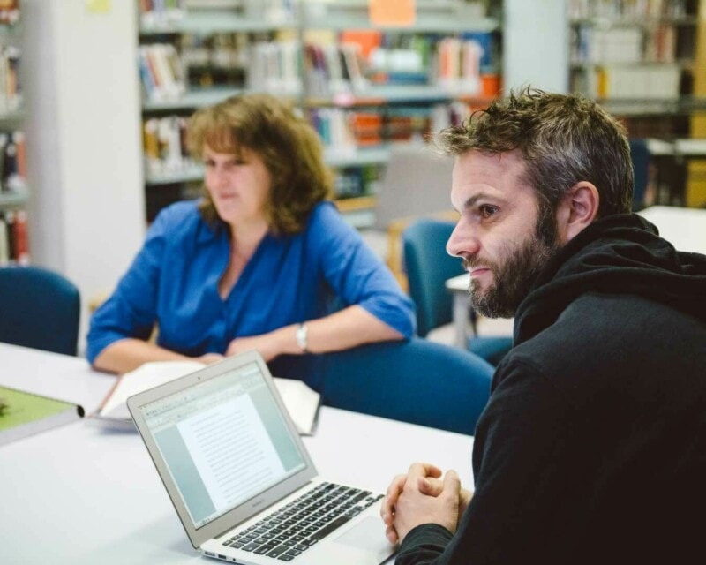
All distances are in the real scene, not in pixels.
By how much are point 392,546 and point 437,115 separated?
17.6 feet

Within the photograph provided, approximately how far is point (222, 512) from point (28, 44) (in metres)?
3.45

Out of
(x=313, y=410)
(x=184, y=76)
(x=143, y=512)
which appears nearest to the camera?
(x=143, y=512)

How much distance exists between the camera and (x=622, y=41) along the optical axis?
7703 mm

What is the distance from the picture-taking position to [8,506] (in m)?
1.51

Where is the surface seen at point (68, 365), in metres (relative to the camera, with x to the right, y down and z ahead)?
(-0.69, 0.20, 2.29)

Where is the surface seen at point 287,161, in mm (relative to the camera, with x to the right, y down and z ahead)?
(-169, -309, 2418)

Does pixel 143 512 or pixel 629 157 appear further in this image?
pixel 143 512

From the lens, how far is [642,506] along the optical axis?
99cm

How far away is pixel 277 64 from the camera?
5387 millimetres

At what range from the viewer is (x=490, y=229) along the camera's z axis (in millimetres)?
1224

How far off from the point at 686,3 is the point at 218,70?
15.2 feet

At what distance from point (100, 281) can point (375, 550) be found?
3449mm

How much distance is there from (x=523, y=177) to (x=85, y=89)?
11.6 feet

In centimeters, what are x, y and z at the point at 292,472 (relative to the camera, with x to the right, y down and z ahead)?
(-10, 31, 153)

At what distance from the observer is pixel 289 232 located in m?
2.39

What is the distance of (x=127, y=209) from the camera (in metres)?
4.56

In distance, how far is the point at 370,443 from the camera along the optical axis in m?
1.76

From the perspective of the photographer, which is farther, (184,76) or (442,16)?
(442,16)

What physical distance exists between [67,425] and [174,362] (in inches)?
11.8

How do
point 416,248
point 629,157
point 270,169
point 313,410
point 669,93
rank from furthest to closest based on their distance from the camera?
point 669,93 → point 416,248 → point 270,169 → point 313,410 → point 629,157

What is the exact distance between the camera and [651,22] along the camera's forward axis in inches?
311

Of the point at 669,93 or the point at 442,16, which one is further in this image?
the point at 669,93
